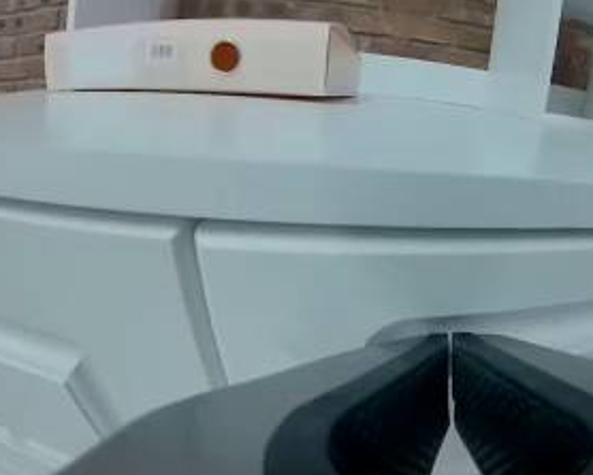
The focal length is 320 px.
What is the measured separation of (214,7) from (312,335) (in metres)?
0.77

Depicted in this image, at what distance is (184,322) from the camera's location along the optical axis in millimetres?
100

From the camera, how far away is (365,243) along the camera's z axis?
78 millimetres

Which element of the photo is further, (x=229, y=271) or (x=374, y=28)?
(x=374, y=28)

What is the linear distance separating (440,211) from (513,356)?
0.159ft

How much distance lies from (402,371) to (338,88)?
258mm

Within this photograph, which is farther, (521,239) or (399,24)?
(399,24)

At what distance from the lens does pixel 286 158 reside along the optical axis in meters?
0.08

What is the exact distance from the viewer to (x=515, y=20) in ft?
1.27

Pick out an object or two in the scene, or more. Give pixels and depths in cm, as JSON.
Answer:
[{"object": "drawer", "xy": [502, 269], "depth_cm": 8.6}]

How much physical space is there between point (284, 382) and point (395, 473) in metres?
0.04

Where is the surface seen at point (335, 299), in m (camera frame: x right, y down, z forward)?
(0.010, 0.016, 0.085)

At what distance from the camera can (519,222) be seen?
8.1cm

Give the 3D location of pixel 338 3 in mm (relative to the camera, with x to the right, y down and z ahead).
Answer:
(47, -486, 584)

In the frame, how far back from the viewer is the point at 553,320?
90 millimetres

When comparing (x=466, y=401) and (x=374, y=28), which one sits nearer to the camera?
(x=466, y=401)

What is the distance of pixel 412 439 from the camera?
0.09 meters

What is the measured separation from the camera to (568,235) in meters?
0.08
